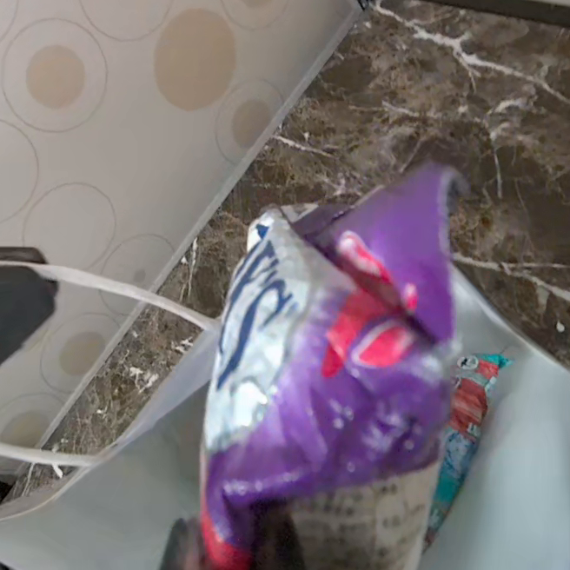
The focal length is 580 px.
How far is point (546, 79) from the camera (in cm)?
49.5
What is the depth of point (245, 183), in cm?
65.3
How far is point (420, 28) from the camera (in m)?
0.609
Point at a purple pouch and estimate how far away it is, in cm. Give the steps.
Pixel: (335, 343)
Edge pixels: (213, 371), (449, 393)
Span in the image = √((449 − 213)² + (393 − 371)²) = 237 px
Physical span ≈ 3.2 cm
Distance = focal length × physical span ÷ span in the image = 580 × 3.2 ÷ 237 = 7.8 cm
